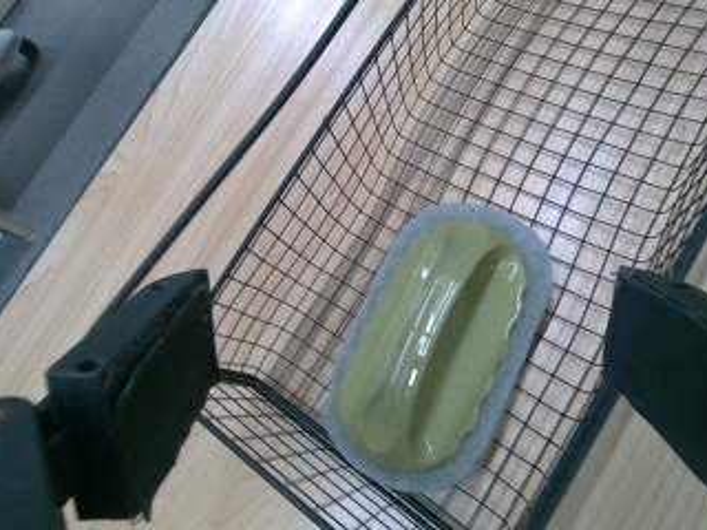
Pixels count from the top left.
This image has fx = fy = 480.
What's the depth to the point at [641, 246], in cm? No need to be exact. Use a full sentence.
Measured from the camera, the point at [641, 246] is 22 centimeters away.

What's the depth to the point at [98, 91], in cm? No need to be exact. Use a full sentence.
Measured from the camera, the point at [98, 91] is 138 centimeters away.

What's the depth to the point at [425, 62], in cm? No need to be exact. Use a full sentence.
Measured from the camera, the point at [425, 62] is 29 centimeters away.

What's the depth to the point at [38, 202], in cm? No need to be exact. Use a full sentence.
Measured from the camera, the point at [38, 202] is 131 centimeters away.

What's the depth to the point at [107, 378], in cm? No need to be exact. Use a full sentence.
Measured from the camera, the point at [107, 378] is 6 centimeters away.

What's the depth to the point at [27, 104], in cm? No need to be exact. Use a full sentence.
Measured from the camera, the point at [27, 104] is 146 centimeters away.

